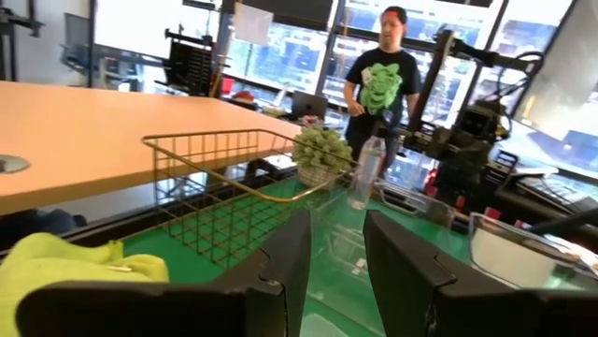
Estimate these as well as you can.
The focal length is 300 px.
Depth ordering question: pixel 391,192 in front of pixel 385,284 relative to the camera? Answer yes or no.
No
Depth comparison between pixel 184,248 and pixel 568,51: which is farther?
Pixel 568,51
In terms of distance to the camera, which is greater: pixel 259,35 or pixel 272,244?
Pixel 259,35
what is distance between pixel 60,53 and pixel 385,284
429.1 centimeters
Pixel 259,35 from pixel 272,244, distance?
393.2 centimeters
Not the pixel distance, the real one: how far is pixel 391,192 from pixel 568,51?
64.6 centimeters
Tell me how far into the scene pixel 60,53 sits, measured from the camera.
322.0 centimeters
